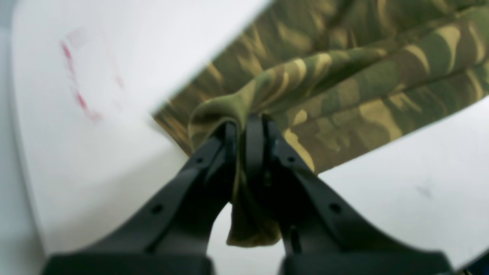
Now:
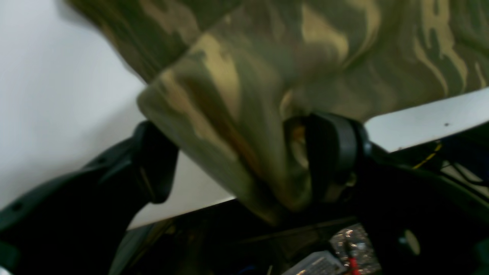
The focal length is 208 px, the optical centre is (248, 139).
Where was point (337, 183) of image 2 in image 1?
on the gripper
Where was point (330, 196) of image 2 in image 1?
on the gripper
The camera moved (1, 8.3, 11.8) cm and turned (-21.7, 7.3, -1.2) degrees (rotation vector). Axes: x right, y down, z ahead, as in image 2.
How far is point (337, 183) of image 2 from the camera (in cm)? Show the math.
Match in image 1: it moves with the camera, so can't triangulate
Depth ≈ 7.8 cm
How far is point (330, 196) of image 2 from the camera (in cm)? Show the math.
Match in image 1: it moves with the camera, so can't triangulate
Depth ≈ 8.1 cm
